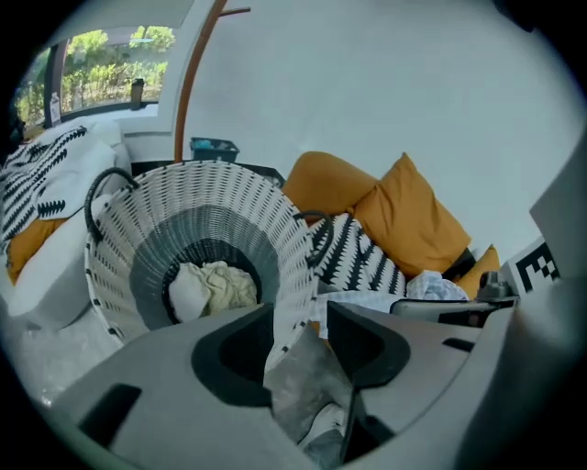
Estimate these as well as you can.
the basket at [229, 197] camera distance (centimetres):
38.9
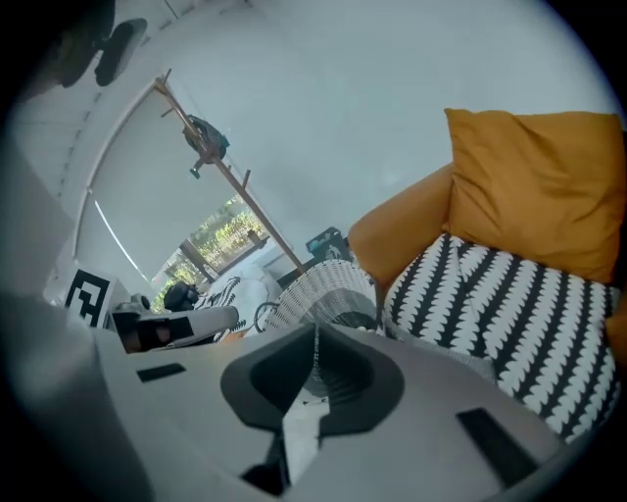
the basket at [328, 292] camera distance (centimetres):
61.1
